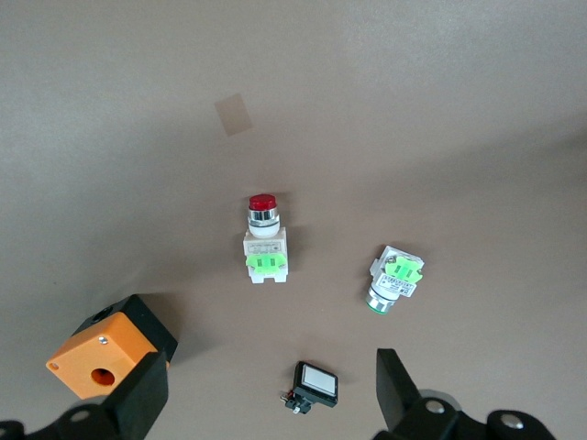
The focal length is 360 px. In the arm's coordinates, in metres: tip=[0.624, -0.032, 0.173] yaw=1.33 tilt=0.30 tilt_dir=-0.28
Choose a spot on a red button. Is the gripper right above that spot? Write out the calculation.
Red button: at (263, 242)
Going straight down, the gripper lands at: (286, 215)
Error right in the picture ≈ -0.020 m
Error up in the picture ≈ -0.014 m
Picture right, in the arm's axes = (cos(yaw), sin(yaw)) = (cos(1.33), sin(1.33)) = (0.238, 0.971)
Picture up, in the arm's axes = (-sin(yaw), cos(yaw)) = (-0.971, 0.238)
Move = error right × picture right + error up × picture up = -0.020 × (0.238, 0.971) + (-0.014) × (-0.971, 0.238) = (0.009, -0.023) m
Goal = tip + move = (0.624, -0.032) + (0.009, -0.023) = (0.633, -0.055) m
Length of the move = √(0.009² + (-0.023)²) = 0.025 m
Lined up (within 0.02 m)? 0.025 ≥ 0.02, so no
